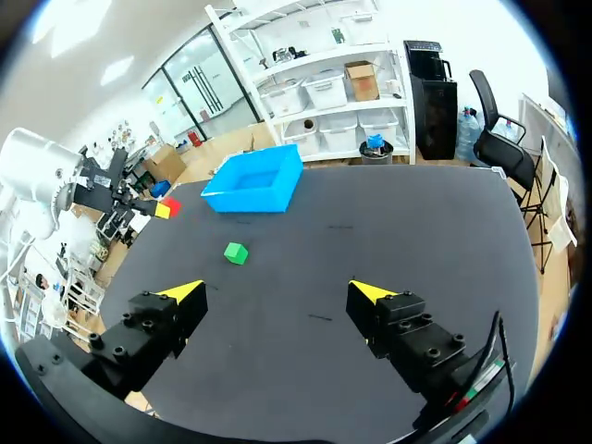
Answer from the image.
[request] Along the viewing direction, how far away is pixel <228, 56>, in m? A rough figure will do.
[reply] 2.47 m
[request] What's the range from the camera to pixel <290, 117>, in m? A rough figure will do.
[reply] 1.36 m
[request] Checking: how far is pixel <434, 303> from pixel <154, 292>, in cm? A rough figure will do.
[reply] 58 cm
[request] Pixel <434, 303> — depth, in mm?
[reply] 185 mm
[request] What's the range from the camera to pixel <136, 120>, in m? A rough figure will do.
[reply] 3.29 m
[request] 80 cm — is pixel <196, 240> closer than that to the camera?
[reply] yes
